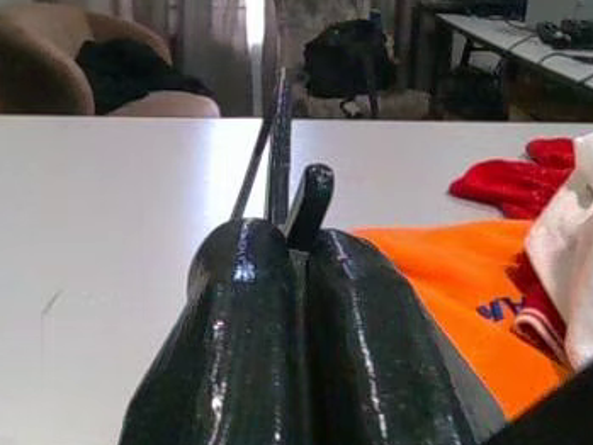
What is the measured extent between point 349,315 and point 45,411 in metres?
0.236

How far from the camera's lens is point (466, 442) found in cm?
6.7

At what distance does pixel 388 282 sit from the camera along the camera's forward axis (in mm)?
80

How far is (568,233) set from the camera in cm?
28.1

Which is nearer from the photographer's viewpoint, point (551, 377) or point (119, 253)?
point (551, 377)

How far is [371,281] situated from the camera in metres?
0.079

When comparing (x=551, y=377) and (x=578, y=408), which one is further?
(x=551, y=377)

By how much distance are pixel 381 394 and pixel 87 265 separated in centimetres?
35.6

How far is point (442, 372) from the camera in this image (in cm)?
7.0

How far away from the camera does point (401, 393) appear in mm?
67

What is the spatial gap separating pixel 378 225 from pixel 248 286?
1.329ft

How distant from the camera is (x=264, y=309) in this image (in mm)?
74

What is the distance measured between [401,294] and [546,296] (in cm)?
22.2

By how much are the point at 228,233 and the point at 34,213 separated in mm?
419

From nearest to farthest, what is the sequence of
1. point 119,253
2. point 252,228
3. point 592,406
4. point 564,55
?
point 592,406 < point 252,228 < point 119,253 < point 564,55

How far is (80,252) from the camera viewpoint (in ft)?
1.359

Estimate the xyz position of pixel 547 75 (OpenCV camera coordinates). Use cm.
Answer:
(43.1, -25.4, 121.6)

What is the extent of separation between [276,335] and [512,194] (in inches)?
18.48

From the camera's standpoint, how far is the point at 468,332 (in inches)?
10.23

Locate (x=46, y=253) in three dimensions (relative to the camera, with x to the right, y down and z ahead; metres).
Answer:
(-0.151, 0.019, 0.409)

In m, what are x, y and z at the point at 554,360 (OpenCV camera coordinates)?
(0.089, 0.048, 0.250)

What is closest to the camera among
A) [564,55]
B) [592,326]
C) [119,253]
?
[592,326]

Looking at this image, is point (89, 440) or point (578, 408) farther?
point (89, 440)
